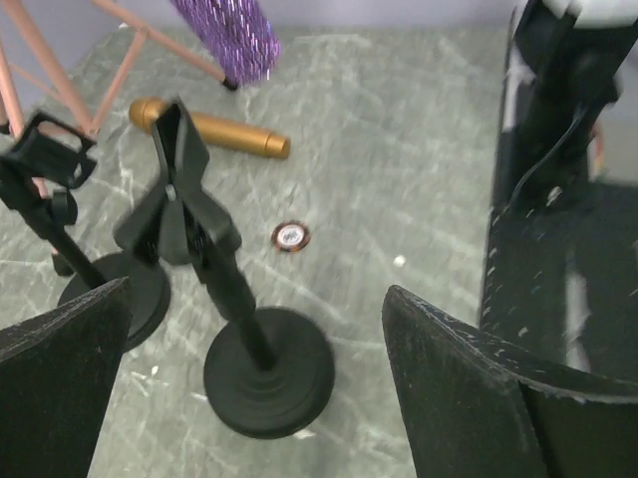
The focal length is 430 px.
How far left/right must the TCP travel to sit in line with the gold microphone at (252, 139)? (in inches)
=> Around 0.9 in to the left.
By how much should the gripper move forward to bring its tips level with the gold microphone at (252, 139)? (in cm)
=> Approx. 33.6 cm.
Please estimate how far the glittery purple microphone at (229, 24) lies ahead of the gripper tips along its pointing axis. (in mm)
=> About 148 mm, forward only.
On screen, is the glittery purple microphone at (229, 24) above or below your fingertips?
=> In the photo, the glittery purple microphone at (229, 24) is above the fingertips.
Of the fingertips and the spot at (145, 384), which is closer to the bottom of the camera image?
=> The spot at (145, 384) is closer to the bottom edge than the fingertips.
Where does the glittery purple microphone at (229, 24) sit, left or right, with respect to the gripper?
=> Left.
